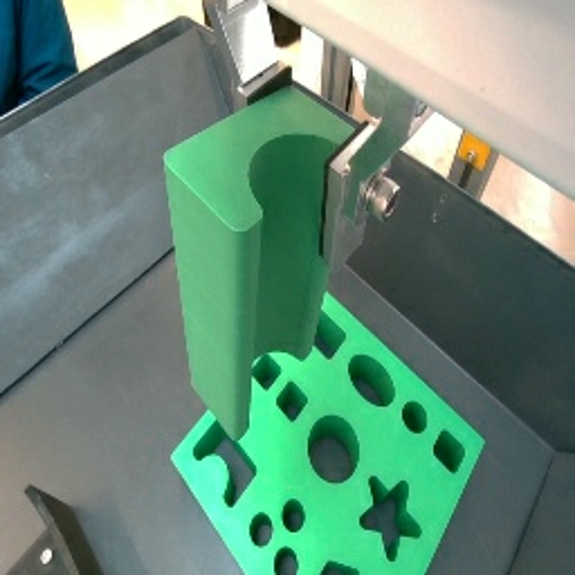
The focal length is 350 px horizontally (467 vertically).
Can you tell how far the tall green arch block at (x=248, y=261) is from the camera, in centimeters? A rough figure will do. Reply in plain English.
Answer:
Looking through the camera, the tall green arch block at (x=248, y=261) is about 10 cm away.
Report the depth value at pixel (x=308, y=185). In centimeters, please. A rough figure will do. Reply in plain English.
Answer:
In this image, the depth of pixel (x=308, y=185) is roughly 14 cm.
What distance is pixel (x=490, y=524) from the camera at, in centimeters? A rough figure will do. Reply in plain English.
Answer:
Measured from the camera, pixel (x=490, y=524) is 37 cm away.
Compared with pixel (x=156, y=113), is pixel (x=198, y=450) farther from the camera? Write 1 for yes and 0 for no.
Answer:
0
In this picture, how far from the camera is pixel (x=558, y=450), in centimeters? A rough figure will do. Reply in plain English.
Answer:
In this image, the depth of pixel (x=558, y=450) is roughly 39 cm.
i need the depth for pixel (x=196, y=531)
In centimeters, please. A rough figure will do. Reply in plain English.
Answer:
Pixel (x=196, y=531) has a depth from the camera of 37 cm.
